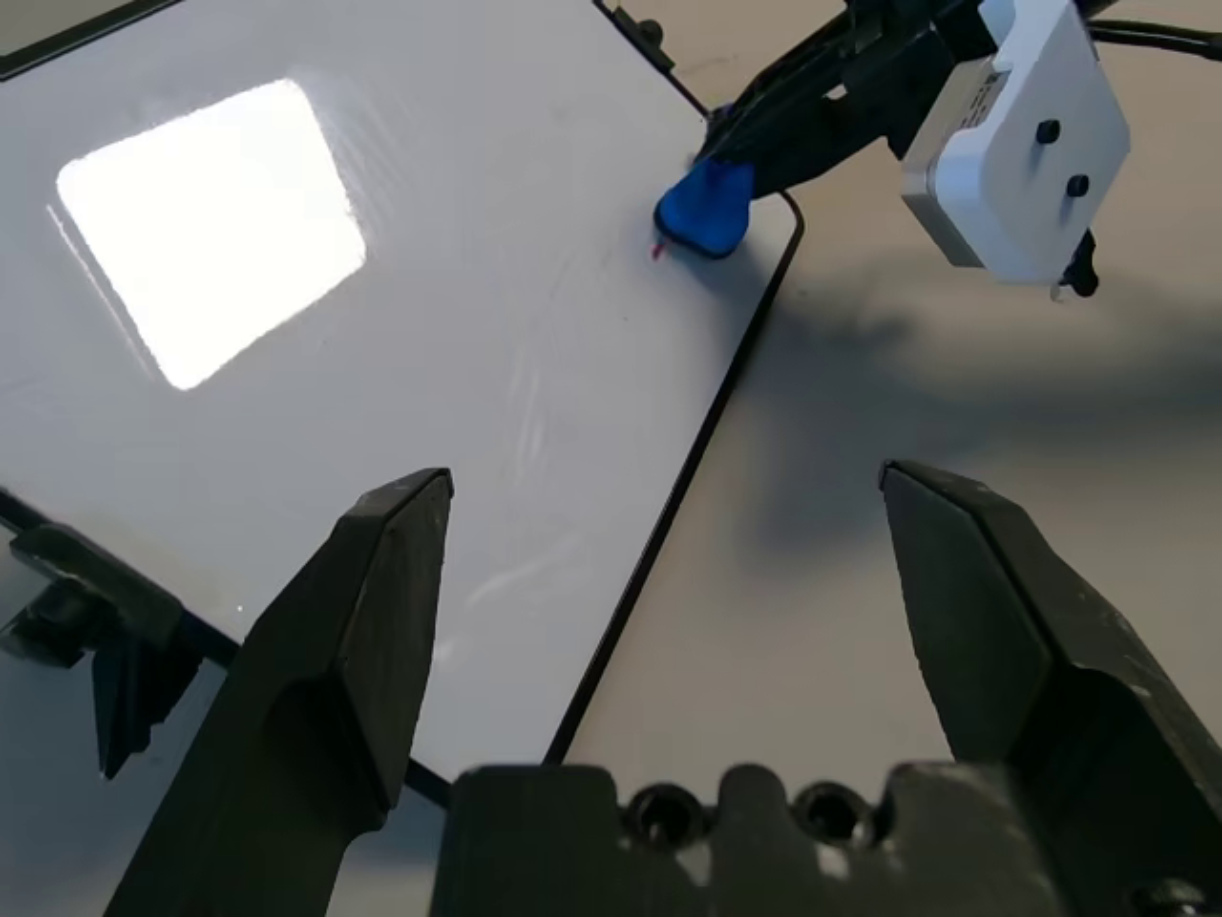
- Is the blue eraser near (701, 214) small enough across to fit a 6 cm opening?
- yes
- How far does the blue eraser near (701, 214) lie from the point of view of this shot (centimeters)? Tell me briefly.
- Roughly 29.6 cm.
